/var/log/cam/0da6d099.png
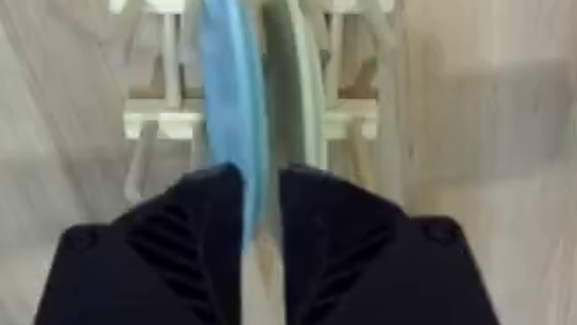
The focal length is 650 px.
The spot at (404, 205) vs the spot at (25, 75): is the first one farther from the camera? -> Yes
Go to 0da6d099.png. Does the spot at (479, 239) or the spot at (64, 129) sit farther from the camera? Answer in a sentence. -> Ranking the spot at (479, 239) and the spot at (64, 129) by depth, the farther comes out as the spot at (479, 239).
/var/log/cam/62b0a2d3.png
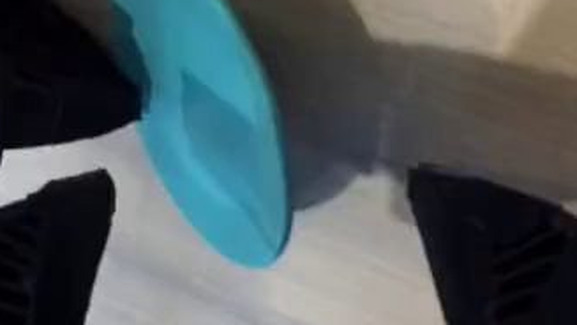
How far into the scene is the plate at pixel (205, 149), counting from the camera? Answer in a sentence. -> The scene depth at the plate at pixel (205, 149) is 9.5 inches.
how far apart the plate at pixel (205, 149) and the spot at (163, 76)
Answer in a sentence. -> From the plate at pixel (205, 149) to the spot at (163, 76) it is 1.3 inches.
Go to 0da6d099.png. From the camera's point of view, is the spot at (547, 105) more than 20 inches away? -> No
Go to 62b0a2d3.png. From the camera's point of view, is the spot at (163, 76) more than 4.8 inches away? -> Yes
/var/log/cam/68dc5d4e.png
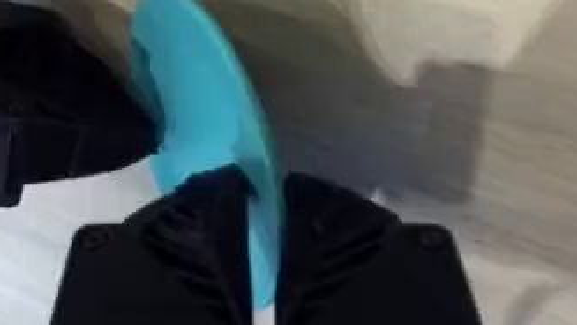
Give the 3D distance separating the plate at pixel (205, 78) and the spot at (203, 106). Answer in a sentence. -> As the crow flies, the plate at pixel (205, 78) to the spot at (203, 106) is 0.5 inches.
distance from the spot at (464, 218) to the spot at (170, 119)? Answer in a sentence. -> The spot at (170, 119) lies at a distance from the spot at (464, 218) of about 4.5 inches.
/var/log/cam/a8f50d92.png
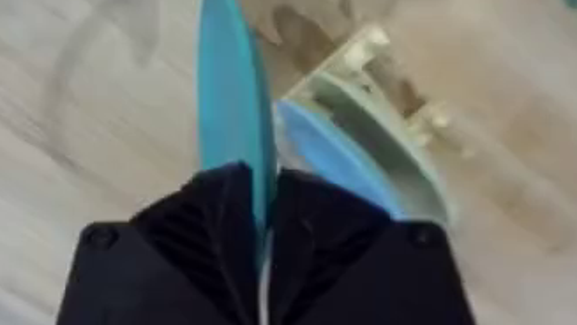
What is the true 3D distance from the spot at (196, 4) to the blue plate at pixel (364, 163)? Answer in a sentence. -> Measured in 3D, the distance from the spot at (196, 4) to the blue plate at pixel (364, 163) is 6.0 inches.
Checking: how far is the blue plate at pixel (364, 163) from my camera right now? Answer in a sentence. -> Seen from the camera, the blue plate at pixel (364, 163) lies at a depth of 12.2 inches.
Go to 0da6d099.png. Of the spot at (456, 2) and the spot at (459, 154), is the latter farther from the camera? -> Yes
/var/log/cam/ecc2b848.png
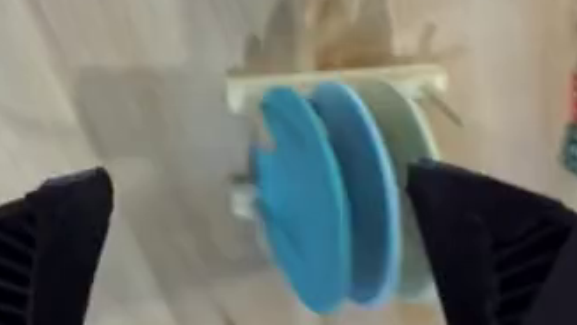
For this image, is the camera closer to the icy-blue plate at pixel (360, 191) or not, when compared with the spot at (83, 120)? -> Yes
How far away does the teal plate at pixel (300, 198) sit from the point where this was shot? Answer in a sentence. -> From the lens, the teal plate at pixel (300, 198) is about 12.7 inches away.
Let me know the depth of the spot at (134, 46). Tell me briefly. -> The spot at (134, 46) is at a depth of 13.6 inches.
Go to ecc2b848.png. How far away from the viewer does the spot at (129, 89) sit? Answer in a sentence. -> The distance from the camera to the spot at (129, 89) comes out to 14.0 inches.
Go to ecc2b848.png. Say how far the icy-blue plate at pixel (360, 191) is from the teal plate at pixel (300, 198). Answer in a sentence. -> The direct distance between the icy-blue plate at pixel (360, 191) and the teal plate at pixel (300, 198) works out to 1.7 inches.
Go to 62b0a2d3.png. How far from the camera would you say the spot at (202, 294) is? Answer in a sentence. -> The spot at (202, 294) appears at a camera distance of 12.5 inches.
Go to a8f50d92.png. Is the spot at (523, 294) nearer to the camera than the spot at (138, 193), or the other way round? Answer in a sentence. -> Of the spot at (138, 193) and the spot at (523, 294), the lower depth value goes to the spot at (138, 193).
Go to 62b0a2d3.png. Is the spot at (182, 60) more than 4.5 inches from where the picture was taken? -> Yes
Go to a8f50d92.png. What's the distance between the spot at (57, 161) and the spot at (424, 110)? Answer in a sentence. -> A straight line from the spot at (57, 161) to the spot at (424, 110) would be 9.3 inches long.
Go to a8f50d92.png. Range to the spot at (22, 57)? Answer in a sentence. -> The image puts the spot at (22, 57) at a depth of 14.7 inches.
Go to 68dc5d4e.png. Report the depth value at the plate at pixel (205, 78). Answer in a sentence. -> Along the camera's viewing axis, the plate at pixel (205, 78) is 8.2 inches out.
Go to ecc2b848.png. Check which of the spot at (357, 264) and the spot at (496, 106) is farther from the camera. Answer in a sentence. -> From the camera's viewpoint, the farther of the spot at (357, 264) and the spot at (496, 106) is the spot at (496, 106).
